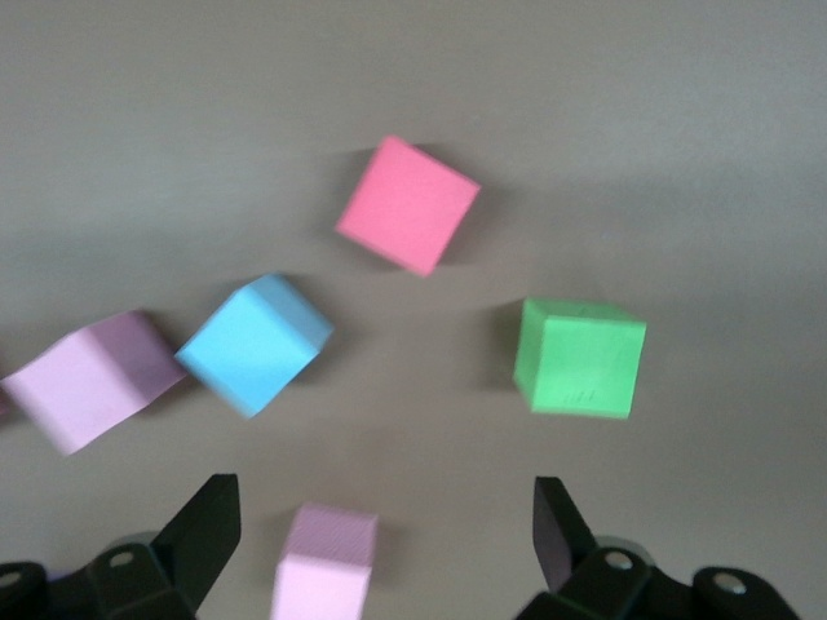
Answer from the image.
Operator: Is the light blue block located at x=265, y=335 leftward or rightward of the gripper?
Robot: left
Operator: The small matte green cube within 0.3 meters of the fingers' ends? Answer yes or no.
Robot: yes
Operator: How far from the tips of my gripper is the pink block located at x=406, y=209 in meters?
Robot: 0.170
Operator: Would the hand remain short of the light blue block located at x=265, y=335 following a 0.061 meters forward move along its axis? Answer yes or no.
Robot: yes
